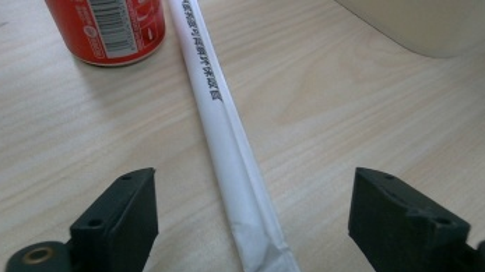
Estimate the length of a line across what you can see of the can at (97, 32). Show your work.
Physical span ≈ 5.2 cm
Opposite edges: (60, 32), (164, 32)
Apparent span = 164 - 60 = 104 px
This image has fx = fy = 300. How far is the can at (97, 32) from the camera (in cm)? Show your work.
Distance = focal length · physical span / apparent span = 300 · 5.2 / 104 = 15.0 cm
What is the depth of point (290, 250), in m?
0.118
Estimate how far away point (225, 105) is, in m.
0.151
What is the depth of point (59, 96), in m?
0.154
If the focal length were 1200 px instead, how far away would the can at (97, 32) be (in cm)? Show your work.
Distance = focal length · physical span / apparent span = 1200 · 5.2 / 104 = 60.0 cm
